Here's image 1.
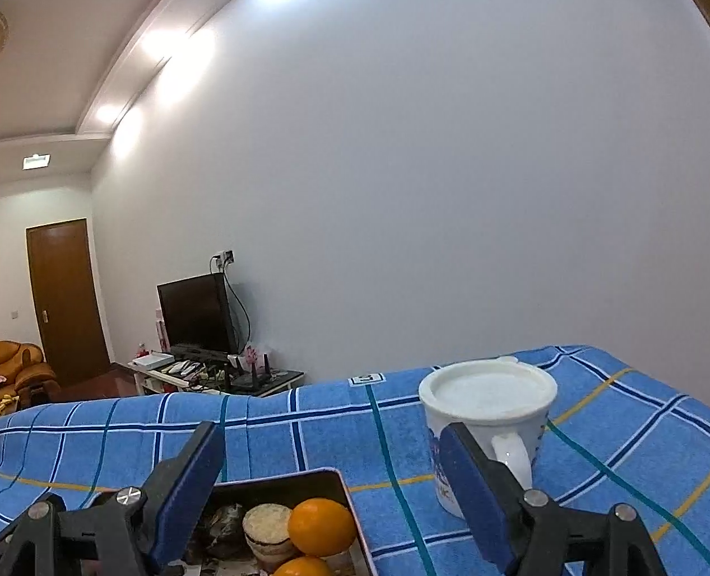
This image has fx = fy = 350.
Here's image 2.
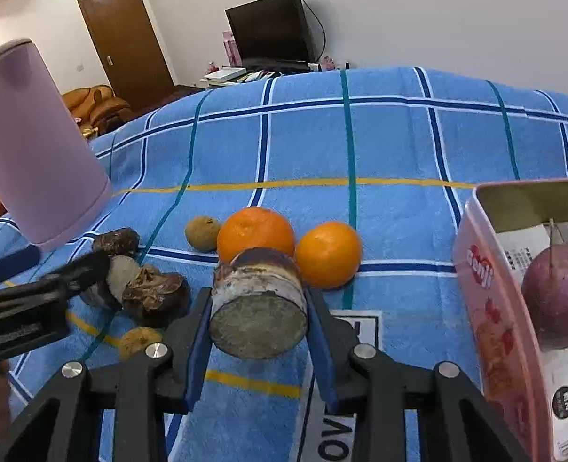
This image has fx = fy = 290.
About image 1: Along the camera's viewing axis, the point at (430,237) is 47.0 inches out.
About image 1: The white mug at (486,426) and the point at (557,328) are 38.5 inches apart.
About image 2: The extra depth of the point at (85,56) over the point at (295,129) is 97.7 inches.
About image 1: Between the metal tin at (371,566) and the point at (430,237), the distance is 45.0 inches.
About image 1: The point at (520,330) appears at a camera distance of 41.2 inches.
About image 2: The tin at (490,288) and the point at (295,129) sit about 8.0 inches from each other.
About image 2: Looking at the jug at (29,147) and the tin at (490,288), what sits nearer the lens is the tin.
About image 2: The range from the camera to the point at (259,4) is 54.7 inches.
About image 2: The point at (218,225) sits 7.8 inches from the camera.
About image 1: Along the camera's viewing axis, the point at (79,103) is 86.2 inches out.
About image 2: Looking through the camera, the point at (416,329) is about 5.3 inches away.
